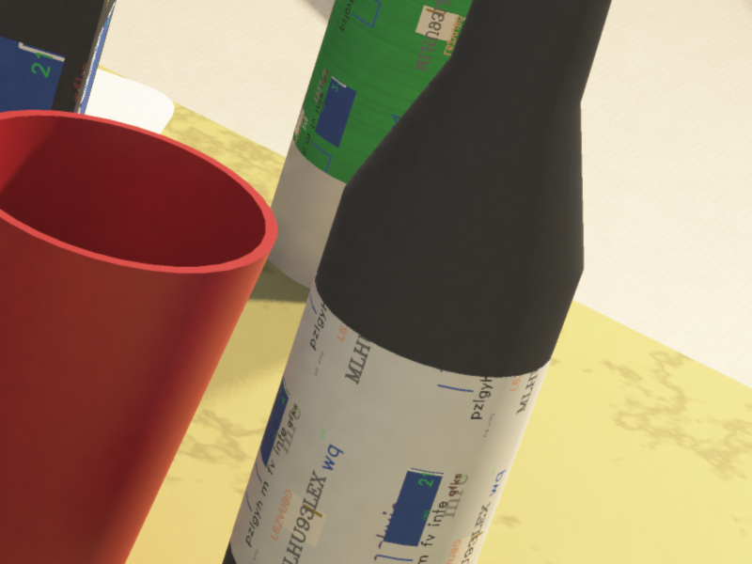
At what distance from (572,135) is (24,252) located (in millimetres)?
133

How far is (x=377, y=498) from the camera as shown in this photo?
677mm

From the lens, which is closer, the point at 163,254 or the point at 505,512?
the point at 163,254

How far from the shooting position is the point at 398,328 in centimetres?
66.0

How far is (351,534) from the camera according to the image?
0.682 m

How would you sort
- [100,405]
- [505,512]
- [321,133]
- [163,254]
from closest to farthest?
[100,405] < [163,254] < [505,512] < [321,133]

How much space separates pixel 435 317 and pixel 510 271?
20 mm

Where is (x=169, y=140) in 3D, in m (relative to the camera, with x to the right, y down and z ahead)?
(-0.054, -0.037, 0.753)

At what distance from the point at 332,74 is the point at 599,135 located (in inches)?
93.90

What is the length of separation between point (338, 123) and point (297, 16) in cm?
243.6

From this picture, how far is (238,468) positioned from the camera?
83.1cm

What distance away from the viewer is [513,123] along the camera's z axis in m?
0.649

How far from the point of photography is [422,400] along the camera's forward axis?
2.183 feet

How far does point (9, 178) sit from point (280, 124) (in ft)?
7.568

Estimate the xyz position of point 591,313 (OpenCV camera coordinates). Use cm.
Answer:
(7.5, 1.1, 100.2)

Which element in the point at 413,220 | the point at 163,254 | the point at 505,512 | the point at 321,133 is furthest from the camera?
the point at 321,133

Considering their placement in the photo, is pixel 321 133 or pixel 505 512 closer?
pixel 505 512

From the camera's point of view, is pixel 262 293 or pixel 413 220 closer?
pixel 413 220

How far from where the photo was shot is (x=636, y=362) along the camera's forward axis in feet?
3.207

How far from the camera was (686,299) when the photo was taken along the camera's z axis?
2.955 metres

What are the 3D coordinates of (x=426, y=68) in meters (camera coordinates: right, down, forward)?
(0.016, -0.068, 0.916)

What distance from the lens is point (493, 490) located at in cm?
69.1
